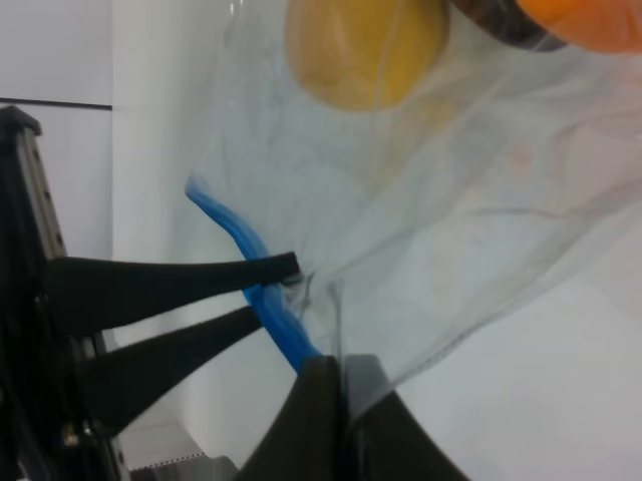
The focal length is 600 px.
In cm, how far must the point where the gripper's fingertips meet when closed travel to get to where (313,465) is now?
4.0

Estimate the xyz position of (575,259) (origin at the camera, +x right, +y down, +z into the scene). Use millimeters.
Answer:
(100, 6, 238)

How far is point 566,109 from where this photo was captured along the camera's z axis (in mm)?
238

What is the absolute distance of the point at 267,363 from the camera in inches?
17.71

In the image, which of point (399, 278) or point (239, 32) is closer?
point (399, 278)

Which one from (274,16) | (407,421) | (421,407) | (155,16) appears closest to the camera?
(407,421)

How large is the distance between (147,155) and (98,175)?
0.195m

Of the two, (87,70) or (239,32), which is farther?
(87,70)

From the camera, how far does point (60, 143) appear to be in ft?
2.628

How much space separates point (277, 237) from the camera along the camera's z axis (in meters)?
0.421

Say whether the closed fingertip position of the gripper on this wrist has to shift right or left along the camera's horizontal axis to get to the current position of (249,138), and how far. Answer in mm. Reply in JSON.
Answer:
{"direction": "left", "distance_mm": 58}

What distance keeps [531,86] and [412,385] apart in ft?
0.515

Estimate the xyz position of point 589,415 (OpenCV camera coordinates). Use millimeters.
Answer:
(99, 62, 223)

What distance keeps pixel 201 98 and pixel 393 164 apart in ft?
0.888

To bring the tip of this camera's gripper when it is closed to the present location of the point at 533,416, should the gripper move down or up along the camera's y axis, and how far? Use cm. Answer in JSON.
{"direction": "down", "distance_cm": 3.8}

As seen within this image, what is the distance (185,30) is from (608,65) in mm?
428

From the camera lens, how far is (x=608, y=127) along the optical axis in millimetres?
225

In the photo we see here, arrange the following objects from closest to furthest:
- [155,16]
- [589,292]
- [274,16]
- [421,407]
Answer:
[589,292]
[421,407]
[274,16]
[155,16]

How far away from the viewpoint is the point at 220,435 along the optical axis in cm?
53.8

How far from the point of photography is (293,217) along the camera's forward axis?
0.408 m

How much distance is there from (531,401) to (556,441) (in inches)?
0.67

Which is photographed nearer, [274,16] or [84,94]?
[274,16]

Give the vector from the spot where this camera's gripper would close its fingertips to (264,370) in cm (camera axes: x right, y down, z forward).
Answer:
(-4.6, 6.4, 33.4)

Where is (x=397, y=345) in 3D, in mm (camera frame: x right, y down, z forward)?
(41, 53, 316)

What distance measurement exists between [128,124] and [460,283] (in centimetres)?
56.5

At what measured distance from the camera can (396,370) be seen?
31.6 cm

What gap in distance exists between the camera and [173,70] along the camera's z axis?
0.594 m
